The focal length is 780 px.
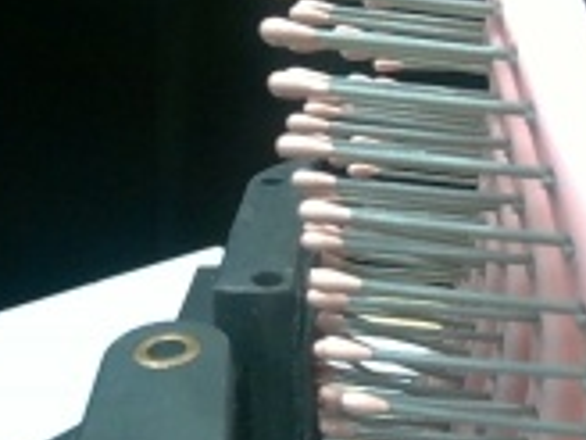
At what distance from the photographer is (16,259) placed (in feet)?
4.366

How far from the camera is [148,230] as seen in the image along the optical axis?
1482mm

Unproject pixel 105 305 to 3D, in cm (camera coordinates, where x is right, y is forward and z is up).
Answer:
(-14.0, 60.6, -6.4)

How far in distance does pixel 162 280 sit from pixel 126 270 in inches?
33.69

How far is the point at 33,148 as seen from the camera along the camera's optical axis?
1.290m

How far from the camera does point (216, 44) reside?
1450mm

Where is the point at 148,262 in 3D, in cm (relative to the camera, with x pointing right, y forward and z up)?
(-26.9, 150.5, -7.9)

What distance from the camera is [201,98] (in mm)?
1467

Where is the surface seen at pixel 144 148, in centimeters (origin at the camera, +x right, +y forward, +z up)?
(-26.4, 142.4, 13.0)

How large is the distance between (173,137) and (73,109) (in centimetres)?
20.3

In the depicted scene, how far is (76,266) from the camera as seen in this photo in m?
1.411

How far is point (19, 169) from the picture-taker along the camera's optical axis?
128.4cm

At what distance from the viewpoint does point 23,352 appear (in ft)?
1.778

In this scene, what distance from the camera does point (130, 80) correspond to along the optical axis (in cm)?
136.1
